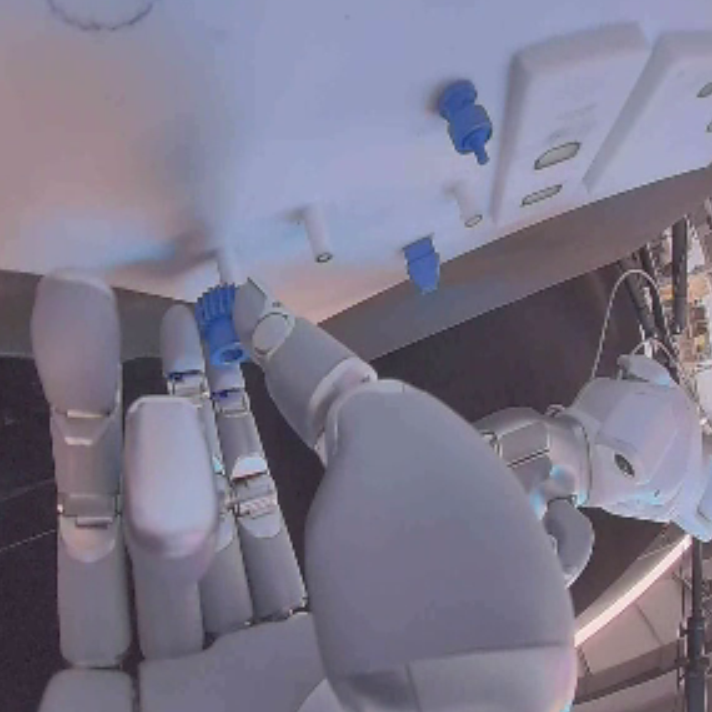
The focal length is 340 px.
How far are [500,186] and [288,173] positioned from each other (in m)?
0.11

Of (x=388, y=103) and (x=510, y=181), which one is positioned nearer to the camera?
(x=388, y=103)

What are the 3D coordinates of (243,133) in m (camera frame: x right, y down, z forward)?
(-0.030, -0.052, 0.087)

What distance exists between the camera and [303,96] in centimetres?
8.4

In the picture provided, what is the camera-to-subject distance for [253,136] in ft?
0.29

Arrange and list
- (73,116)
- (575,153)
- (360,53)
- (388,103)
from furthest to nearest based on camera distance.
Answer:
(575,153) > (388,103) > (360,53) > (73,116)

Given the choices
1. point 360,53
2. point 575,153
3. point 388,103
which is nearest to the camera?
point 360,53

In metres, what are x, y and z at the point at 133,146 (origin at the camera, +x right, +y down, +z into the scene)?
(-0.056, -0.047, 0.071)

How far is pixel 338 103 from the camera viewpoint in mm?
91

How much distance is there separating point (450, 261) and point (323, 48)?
21.6 cm

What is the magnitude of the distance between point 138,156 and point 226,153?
0.03 m

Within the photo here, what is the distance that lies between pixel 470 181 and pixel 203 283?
0.14 meters

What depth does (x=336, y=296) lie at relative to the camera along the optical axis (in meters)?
0.26

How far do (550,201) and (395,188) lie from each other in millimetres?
116

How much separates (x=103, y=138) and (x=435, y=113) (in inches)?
4.02

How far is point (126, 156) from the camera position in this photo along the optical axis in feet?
0.24

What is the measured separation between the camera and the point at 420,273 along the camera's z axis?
20.6cm

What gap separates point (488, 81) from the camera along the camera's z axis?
0.10 metres

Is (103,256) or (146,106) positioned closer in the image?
(146,106)

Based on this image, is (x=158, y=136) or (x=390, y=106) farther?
(x=390, y=106)

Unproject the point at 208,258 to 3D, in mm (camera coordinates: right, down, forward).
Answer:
(-64, -36, 138)

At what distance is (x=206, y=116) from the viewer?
0.08 metres

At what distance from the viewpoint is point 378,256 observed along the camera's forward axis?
21.4 cm
